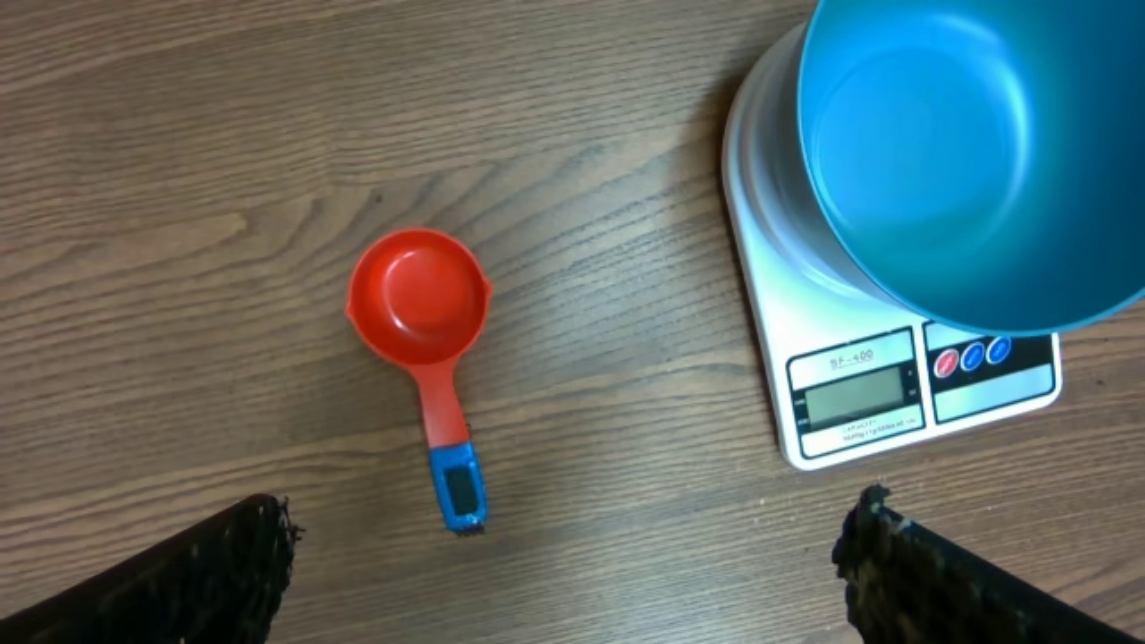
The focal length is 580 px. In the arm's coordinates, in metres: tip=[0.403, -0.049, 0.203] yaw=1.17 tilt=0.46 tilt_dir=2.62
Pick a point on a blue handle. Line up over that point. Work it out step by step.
Blue handle: pixel (455, 466)
Spot straight below the gripper: (548, 388)
Offset right in the picture ≈ -0.044 m
Offset up in the picture ≈ -0.036 m
Picture right, in the arm's axes = (cos(yaw), sin(yaw)) = (cos(1.17), sin(1.17)) = (0.390, 0.921)
Picture up, in the arm's axes = (-sin(yaw), cos(yaw)) = (-0.921, 0.390)
Move = offset right × picture right + offset up × picture up = -0.044 × (0.390, 0.921) + (-0.036) × (-0.921, 0.390) = (0.016, -0.055) m
New position = tip + move = (0.403, -0.049) + (0.016, -0.055) = (0.419, -0.104) m
Distance to move = √(0.016² + (-0.055)²) = 0.057 m
Lined up before the move (within 0.02 m)? 0.057 ≥ 0.02, so no
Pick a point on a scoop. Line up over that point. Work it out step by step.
Scoop: pixel (419, 283)
Spot straight below the gripper: (548, 388)
Offset right in the picture ≈ -0.065 m
Offset up in the picture ≈ 0.053 m
Picture right, in the arm's axes = (cos(yaw), sin(yaw)) = (cos(1.17), sin(1.17)) = (0.390, 0.921)
Picture up, in the arm's axes = (-sin(yaw), cos(yaw)) = (-0.921, 0.390)
Move = offset right × picture right + offset up × picture up = -0.065 × (0.390, 0.921) + 0.053 × (-0.921, 0.390) = (-0.074, -0.039) m
New position = tip + move = (0.403, -0.049) + (-0.074, -0.039) = (0.329, -0.088) m
Distance to move = √((-0.074)² + (-0.039)²) = 0.084 m
Lined up before the move (within 0.02 m)? 0.084 ≥ 0.02, so no
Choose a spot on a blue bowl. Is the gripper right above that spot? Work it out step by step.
Blue bowl: pixel (972, 97)
Spot straight below the gripper: (548, 388)
Offset right in the picture ≈ 0.194 m
Offset up in the picture ≈ 0.141 m
Picture right, in the arm's axes = (cos(yaw), sin(yaw)) = (cos(1.17), sin(1.17)) = (0.390, 0.921)
Picture up, in the arm's axes = (-sin(yaw), cos(yaw)) = (-0.921, 0.390)
Move = offset right × picture right + offset up × picture up = 0.194 × (0.390, 0.921) + 0.141 × (-0.921, 0.390) = (-0.054, 0.234) m
New position = tip + move = (0.403, -0.049) + (-0.054, 0.234) = (0.349, 0.185) m
Distance to move = √((-0.054)² + 0.234²) = 0.240 m
Lined up (within 0.02 m)? 0.240 ≥ 0.02, so no
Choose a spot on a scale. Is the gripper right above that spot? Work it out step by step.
Scale: pixel (888, 381)
Spot straight below the gripper: (548, 388)
Offset right in the picture ≈ 0.172 m
Offset up in the picture ≈ 0.007 m
Picture right, in the arm's axes = (cos(yaw), sin(yaw)) = (cos(1.17), sin(1.17)) = (0.390, 0.921)
Picture up, in the arm's axes = (-sin(yaw), cos(yaw)) = (-0.921, 0.390)
Move = offset right × picture right + offset up × picture up = 0.172 × (0.390, 0.921) + 0.007 × (-0.921, 0.390) = (0.061, 0.161) m
New position = tip + move = (0.403, -0.049) + (0.061, 0.161) = (0.464, 0.112) m
Distance to move = √(0.061² + 0.161²) = 0.172 m
Lined up (within 0.02 m)? 0.172 ≥ 0.02, so no
